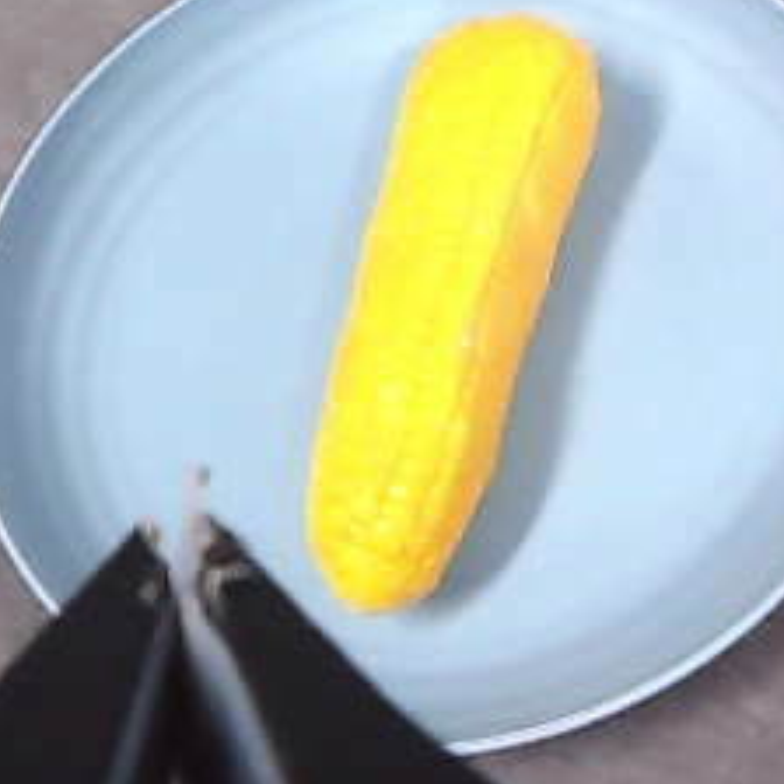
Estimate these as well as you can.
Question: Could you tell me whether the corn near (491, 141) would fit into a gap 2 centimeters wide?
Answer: No

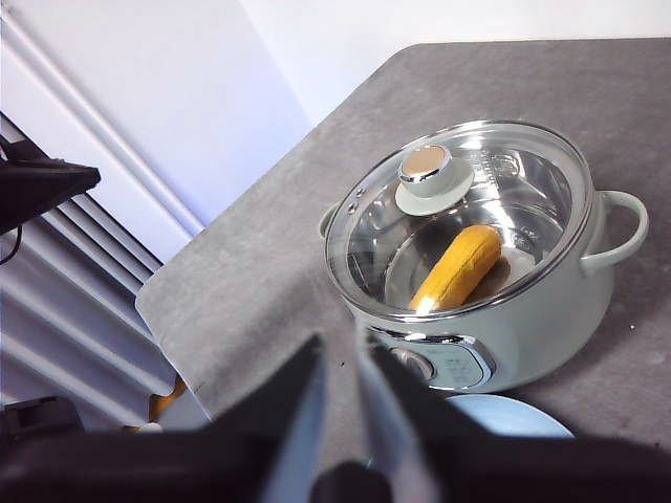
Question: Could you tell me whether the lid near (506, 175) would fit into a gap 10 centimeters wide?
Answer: No

